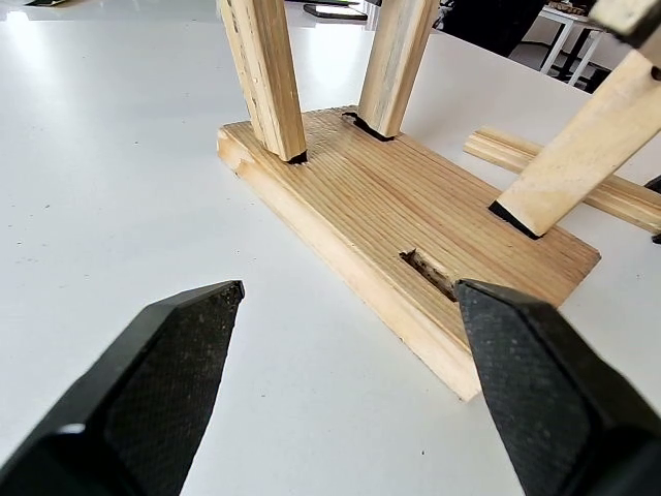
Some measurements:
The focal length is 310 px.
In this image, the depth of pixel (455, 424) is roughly 5.4 in.
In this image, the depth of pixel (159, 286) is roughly 6.3 in.
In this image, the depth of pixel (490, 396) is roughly 3.1 in.
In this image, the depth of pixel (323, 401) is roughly 5.3 in.
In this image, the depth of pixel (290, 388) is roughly 5.3 in.
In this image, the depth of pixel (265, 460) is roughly 4.5 in.
